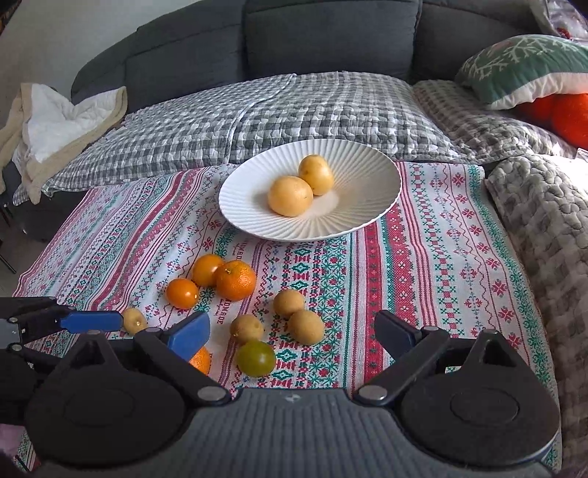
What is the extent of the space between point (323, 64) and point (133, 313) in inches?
32.02

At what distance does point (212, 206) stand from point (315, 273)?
0.591 feet

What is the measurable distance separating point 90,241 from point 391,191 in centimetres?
44.5

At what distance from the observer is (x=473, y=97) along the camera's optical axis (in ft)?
1.457

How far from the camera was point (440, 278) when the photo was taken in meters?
0.220

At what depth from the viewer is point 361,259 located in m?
0.247

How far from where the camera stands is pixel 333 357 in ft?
0.635

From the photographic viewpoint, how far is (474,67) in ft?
1.206

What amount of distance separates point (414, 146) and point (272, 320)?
0.973 feet

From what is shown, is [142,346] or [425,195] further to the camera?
[425,195]

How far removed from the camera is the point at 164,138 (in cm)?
47.1

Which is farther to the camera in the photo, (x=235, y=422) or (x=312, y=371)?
(x=312, y=371)

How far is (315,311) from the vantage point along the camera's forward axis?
23.0 cm

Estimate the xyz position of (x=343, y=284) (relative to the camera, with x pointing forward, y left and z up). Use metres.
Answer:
(0.240, -0.046, -0.031)

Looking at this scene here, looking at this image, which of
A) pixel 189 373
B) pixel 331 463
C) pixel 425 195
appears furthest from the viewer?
pixel 425 195

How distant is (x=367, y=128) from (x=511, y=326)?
324mm

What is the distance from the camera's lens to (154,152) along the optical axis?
46.1cm

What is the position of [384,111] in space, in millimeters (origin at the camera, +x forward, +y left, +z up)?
(397, -155, 231)

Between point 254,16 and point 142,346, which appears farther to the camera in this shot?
point 254,16

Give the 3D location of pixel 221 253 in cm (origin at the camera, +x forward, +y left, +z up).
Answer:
(29.2, 7.6, -0.3)

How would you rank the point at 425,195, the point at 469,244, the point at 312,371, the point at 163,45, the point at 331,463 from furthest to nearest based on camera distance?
the point at 163,45, the point at 425,195, the point at 469,244, the point at 312,371, the point at 331,463

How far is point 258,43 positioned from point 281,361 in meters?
0.936

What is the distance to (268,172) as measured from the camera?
35.8cm
